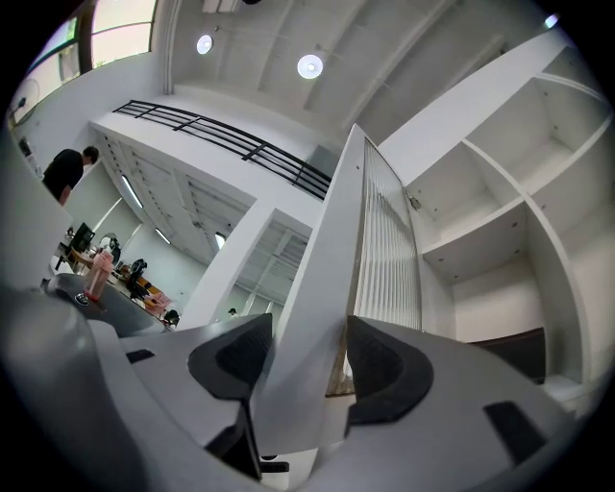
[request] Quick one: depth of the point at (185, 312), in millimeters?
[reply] 811 mm
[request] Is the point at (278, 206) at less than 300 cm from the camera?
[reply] yes
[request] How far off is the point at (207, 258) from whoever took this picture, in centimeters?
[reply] 498.6 cm
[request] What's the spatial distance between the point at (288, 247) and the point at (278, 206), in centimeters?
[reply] 114.9 cm
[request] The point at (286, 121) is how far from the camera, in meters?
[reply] 2.905 m
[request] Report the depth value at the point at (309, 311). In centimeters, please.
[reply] 9.2 cm
